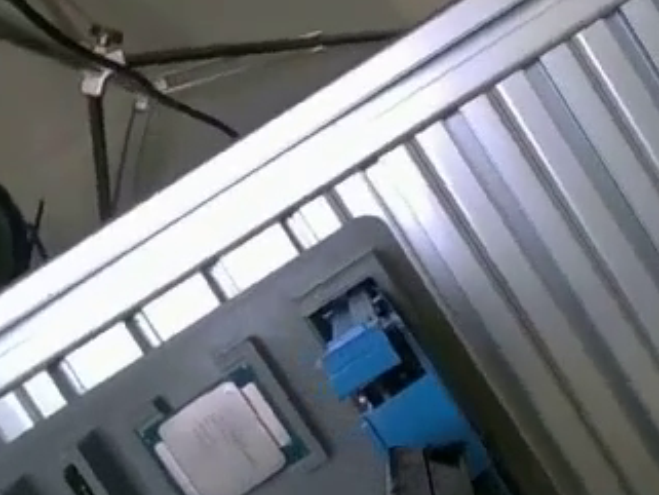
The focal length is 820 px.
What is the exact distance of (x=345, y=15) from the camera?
1.153 m

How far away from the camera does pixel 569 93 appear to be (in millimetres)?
337

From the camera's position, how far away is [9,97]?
1165 mm

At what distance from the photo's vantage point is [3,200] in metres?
1.098

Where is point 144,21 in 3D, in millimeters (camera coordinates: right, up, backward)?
(-262, 323, -1159)

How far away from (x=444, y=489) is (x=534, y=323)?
0.204 metres

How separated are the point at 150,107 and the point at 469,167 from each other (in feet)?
2.857

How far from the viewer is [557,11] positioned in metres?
0.336

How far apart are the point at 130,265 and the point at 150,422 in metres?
0.065

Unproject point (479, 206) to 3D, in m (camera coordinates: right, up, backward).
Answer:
(0.063, 0.017, -0.339)

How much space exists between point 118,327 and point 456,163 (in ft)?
0.520

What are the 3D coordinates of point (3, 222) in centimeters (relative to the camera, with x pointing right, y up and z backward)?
(-42.7, 3.3, -107.5)

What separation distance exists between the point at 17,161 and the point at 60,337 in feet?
2.945

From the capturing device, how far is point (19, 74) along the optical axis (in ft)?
3.819

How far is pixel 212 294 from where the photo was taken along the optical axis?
0.346 m

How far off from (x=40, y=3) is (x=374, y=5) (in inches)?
18.83

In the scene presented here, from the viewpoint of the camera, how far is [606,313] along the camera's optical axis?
337mm

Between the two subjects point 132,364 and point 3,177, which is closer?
point 132,364

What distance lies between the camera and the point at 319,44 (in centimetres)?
114.5

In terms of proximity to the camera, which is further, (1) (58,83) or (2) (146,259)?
(1) (58,83)
